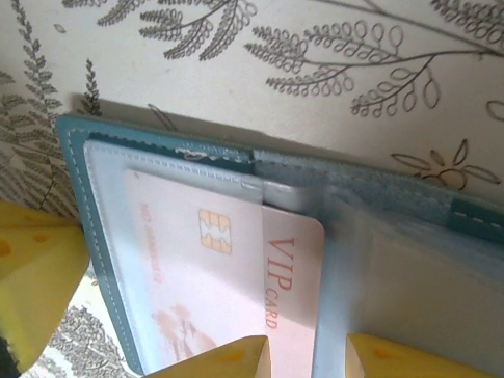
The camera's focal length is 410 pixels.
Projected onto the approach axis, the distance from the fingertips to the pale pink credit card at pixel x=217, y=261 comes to 1.9 centimeters.
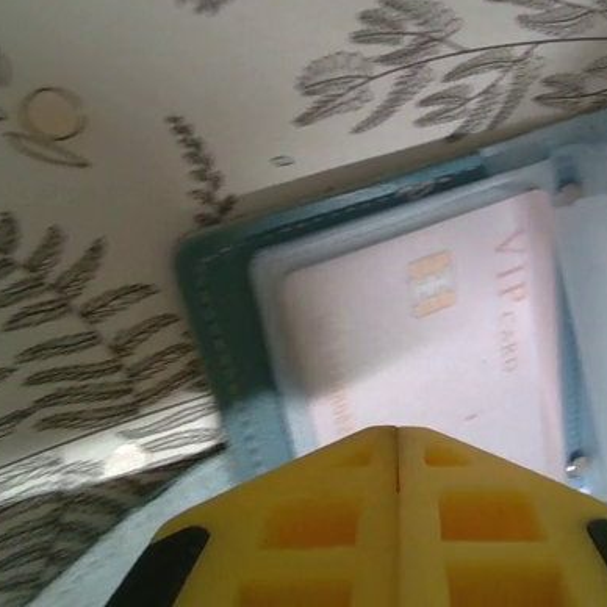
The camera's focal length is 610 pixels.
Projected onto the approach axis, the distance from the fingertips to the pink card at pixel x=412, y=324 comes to 2.8 centimeters.
